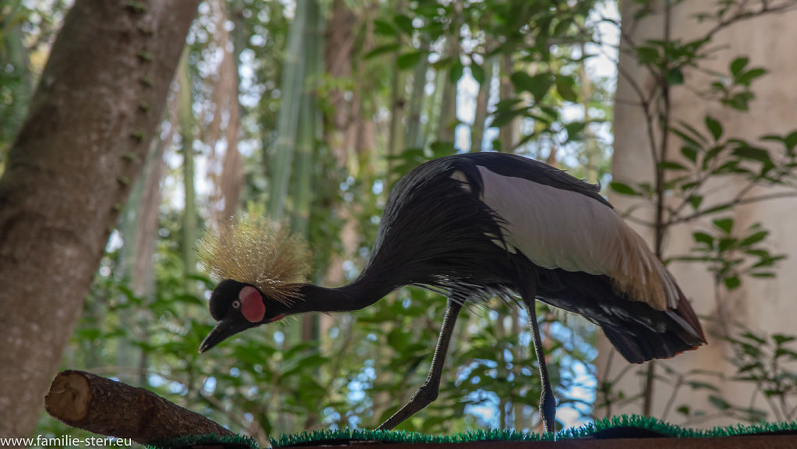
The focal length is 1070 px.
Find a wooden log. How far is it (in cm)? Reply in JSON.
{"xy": [121, 410], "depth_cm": 172.1}
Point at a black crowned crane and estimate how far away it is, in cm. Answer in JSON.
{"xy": [474, 265], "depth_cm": 191.4}
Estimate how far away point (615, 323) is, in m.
2.028
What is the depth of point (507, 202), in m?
1.875
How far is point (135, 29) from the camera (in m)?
2.842
